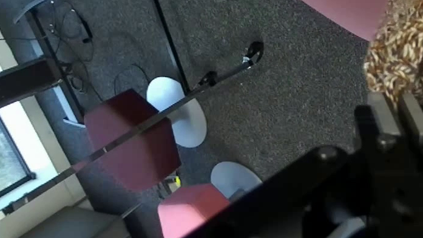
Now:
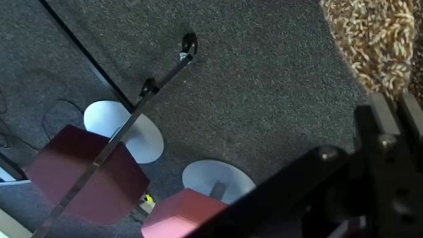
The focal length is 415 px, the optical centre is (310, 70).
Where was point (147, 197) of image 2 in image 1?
[176, 179]
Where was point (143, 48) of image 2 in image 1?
[216, 42]
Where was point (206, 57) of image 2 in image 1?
[266, 68]
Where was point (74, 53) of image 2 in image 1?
[159, 29]
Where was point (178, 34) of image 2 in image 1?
[249, 40]
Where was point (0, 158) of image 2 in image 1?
[72, 98]
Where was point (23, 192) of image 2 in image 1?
[80, 136]
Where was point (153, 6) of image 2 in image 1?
[236, 8]
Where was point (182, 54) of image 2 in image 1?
[245, 58]
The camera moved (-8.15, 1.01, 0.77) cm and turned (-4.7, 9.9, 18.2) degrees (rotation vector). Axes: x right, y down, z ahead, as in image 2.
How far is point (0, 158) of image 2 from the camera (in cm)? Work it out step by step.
In image 1: (72, 98)
Lens distortion: small
Corrected for the turn = (72, 98) rotated by (4.7, -9.9, -18.2) degrees = (-12, 159)
Shift in x = -12 - 0 = -12 px
Pixels from centre = -12 - 310 = -322 px
Depth = (focal length * move right - pixels from centre * move ahead) / shift = (415 * (-8.15) - (-322) * 0.77) / (-12) = (-3382.25 - (-247.94)) / (-12) = -3134.31 / (-12) = 261.2 cm
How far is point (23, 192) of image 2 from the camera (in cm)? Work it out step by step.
In image 1: (80, 136)
Lens distortion: small
Corrected for the turn = (80, 136) rotated by (4.7, -9.9, -18.2) degrees = (14, 194)
Shift in x = 14 - 23 = -9 px, too small to triangulate
Depth ~ 293.6 cm
